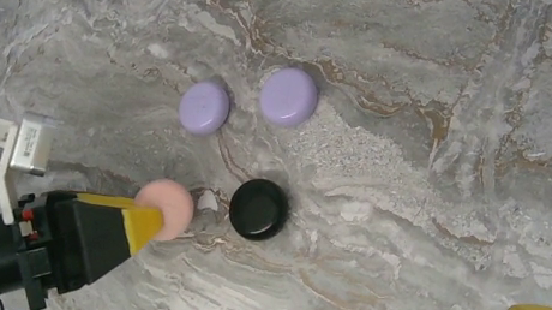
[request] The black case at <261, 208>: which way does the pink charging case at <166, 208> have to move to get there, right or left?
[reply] right
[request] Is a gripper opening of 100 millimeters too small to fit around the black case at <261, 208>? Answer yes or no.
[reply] No.
